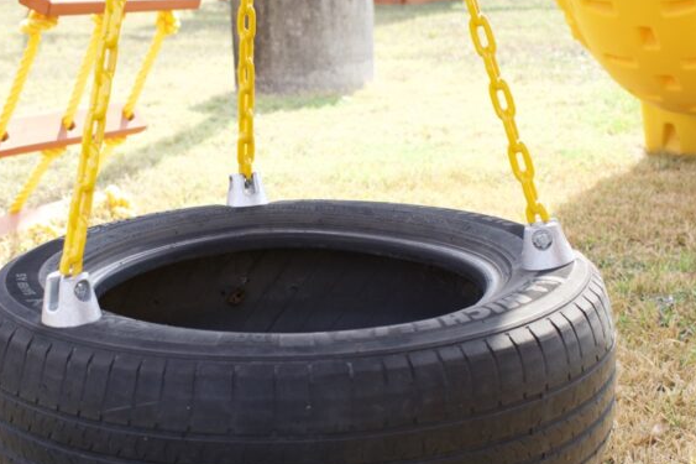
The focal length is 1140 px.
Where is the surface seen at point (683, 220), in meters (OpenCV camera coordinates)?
(1.14, -0.04, 3.97)

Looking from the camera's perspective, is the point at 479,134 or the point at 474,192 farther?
the point at 479,134

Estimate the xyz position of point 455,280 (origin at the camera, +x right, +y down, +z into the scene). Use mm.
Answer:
(196, 88, 2100)

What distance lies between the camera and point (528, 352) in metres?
1.49

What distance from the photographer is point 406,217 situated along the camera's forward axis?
2.15 meters

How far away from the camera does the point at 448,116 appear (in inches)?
242

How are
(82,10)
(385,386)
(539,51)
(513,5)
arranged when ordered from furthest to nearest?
1. (513,5)
2. (539,51)
3. (82,10)
4. (385,386)

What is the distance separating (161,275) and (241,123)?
0.32 m

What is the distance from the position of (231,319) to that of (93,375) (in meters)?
0.86

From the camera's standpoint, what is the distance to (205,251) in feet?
7.01

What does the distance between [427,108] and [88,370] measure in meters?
5.12

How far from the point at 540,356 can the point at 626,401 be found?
1.17 m

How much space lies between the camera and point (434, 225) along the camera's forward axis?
82.8 inches

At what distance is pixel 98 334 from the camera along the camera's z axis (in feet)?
4.86

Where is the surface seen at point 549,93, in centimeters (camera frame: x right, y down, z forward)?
(116, -80, 668)

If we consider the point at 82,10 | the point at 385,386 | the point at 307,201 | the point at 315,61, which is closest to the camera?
the point at 385,386

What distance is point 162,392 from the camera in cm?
138

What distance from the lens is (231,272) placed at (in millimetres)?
2215

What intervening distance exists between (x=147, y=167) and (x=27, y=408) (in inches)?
148

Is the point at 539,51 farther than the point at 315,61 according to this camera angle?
Yes

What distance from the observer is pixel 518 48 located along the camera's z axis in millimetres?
8525

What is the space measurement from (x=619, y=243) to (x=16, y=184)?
8.55 feet

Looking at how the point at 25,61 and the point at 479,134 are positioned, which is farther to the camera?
the point at 479,134
